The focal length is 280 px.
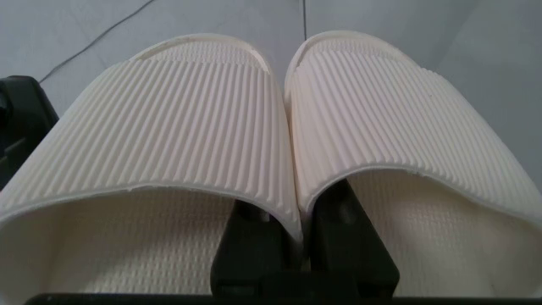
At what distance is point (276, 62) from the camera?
85.1 cm

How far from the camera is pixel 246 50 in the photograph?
0.536 feet

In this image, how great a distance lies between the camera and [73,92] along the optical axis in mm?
1011

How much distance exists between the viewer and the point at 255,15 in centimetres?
93.7

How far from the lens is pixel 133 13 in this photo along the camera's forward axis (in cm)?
107.9

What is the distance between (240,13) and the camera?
95.6cm

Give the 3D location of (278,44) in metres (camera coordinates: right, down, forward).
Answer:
(0.028, -0.343, 0.878)

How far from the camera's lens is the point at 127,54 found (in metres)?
1.010

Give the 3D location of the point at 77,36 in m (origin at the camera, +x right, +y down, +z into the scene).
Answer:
(-0.776, -0.464, 1.099)

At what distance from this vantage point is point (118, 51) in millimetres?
1030

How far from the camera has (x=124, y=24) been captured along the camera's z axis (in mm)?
1069

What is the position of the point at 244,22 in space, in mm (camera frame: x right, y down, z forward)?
(-86, -442, 938)
